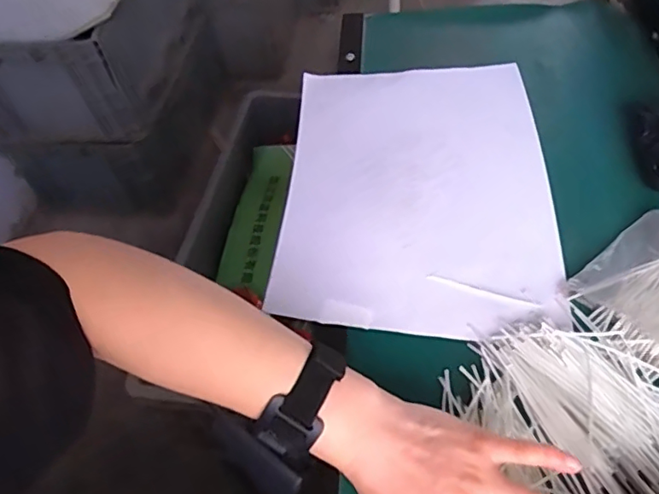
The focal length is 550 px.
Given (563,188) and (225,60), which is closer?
(563,188)

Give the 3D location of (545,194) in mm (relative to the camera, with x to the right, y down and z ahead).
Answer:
(208, -50, 517)

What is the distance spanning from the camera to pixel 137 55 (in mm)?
1243

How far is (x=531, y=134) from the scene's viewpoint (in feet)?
1.832

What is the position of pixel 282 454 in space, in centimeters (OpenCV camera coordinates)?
(-2.9, 13.2, 35.8)

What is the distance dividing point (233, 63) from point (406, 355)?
1.527 metres

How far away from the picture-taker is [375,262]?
484 mm

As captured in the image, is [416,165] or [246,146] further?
[246,146]

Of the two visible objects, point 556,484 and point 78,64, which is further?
point 78,64

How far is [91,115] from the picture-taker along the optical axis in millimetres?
1322

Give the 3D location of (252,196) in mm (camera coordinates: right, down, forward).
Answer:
(-137, -91, 995)

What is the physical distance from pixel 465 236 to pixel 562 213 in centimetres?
9.4

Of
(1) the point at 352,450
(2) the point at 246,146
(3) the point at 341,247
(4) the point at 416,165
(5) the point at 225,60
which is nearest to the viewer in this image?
(1) the point at 352,450

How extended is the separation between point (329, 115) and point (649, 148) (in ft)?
1.075

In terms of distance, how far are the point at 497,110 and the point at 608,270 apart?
22.2cm

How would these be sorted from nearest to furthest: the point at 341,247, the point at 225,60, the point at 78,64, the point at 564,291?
the point at 564,291
the point at 341,247
the point at 78,64
the point at 225,60

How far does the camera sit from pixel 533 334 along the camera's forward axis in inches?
16.26

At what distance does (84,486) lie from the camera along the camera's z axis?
3.718ft

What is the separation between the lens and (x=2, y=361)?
25.3 centimetres

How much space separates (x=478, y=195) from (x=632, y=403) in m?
0.231

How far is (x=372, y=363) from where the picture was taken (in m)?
0.436

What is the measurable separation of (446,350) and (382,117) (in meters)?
0.287

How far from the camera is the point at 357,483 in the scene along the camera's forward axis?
336 mm
